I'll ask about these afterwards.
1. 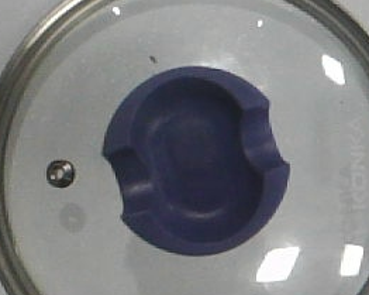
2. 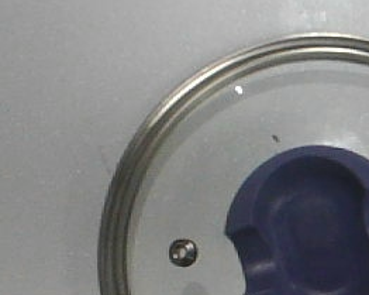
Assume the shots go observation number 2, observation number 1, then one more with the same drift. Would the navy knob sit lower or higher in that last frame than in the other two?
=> higher
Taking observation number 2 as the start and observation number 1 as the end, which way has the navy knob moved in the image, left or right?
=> left
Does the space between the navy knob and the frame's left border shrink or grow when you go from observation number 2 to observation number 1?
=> shrink
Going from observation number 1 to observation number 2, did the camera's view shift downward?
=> no
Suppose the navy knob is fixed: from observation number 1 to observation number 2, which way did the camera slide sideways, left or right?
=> left
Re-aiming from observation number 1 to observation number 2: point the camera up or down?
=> up
